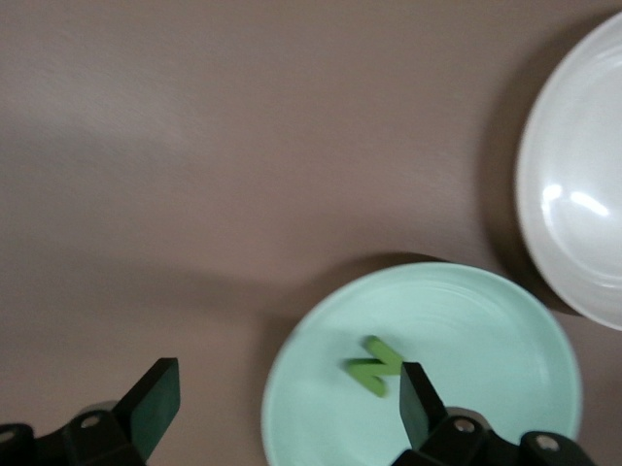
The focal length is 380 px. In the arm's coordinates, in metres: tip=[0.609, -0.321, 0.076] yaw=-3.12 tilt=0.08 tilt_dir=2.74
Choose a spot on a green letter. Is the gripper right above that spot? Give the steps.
Green letter: at (375, 365)
Spot straight below the gripper: (289, 318)
Offset right in the picture ≈ 0.052 m
Offset up in the picture ≈ -0.026 m
Picture right, in the arm's axes = (cos(yaw), sin(yaw)) = (cos(-3.12), sin(-3.12)) = (-1.000, -0.022)
Picture up, in the arm's axes = (-sin(yaw), cos(yaw)) = (0.022, -1.000)
Move = offset right · picture right + offset up · picture up = 0.052 · (-1.000, -0.022) + (-0.026) · (0.022, -1.000) = (-0.053, 0.025) m
Target = tip + move = (0.609, -0.321) + (-0.053, 0.025) = (0.556, -0.296) m
Distance to move = √((-0.053)² + 0.025²) = 0.059 m
Lined up (within 0.02 m)? 0.059 ≥ 0.02, so no
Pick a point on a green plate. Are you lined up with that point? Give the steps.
Green plate: at (485, 358)
Spot straight below the gripper: (289, 318)
Offset right in the picture ≈ 0.129 m
Offset up in the picture ≈ -0.032 m
Picture right, in the arm's axes = (cos(yaw), sin(yaw)) = (cos(-3.12), sin(-3.12)) = (-1.000, -0.022)
Picture up, in the arm's axes = (-sin(yaw), cos(yaw)) = (0.022, -1.000)
Move = offset right · picture right + offset up · picture up = 0.129 · (-1.000, -0.022) + (-0.032) · (0.022, -1.000) = (-0.130, 0.029) m
Target = tip + move = (0.609, -0.321) + (-0.130, 0.029) = (0.479, -0.292) m
Distance to move = √((-0.130)² + 0.029²) = 0.133 m
Lined up (within 0.02 m)? 0.133 ≥ 0.02, so no
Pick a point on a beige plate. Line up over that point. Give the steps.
Beige plate: at (572, 194)
Spot straight below the gripper: (289, 318)
Offset right in the picture ≈ 0.181 m
Offset up in the picture ≈ 0.077 m
Picture right, in the arm's axes = (cos(yaw), sin(yaw)) = (cos(-3.12), sin(-3.12)) = (-1.000, -0.022)
Picture up, in the arm's axes = (-sin(yaw), cos(yaw)) = (0.022, -1.000)
Move = offset right · picture right + offset up · picture up = 0.181 · (-1.000, -0.022) + 0.077 · (0.022, -1.000) = (-0.179, -0.081) m
Target = tip + move = (0.609, -0.321) + (-0.179, -0.081) = (0.430, -0.402) m
Distance to move = √((-0.179)² + (-0.081)²) = 0.196 m
Lined up before moving (within 0.02 m)? 0.196 ≥ 0.02, so no
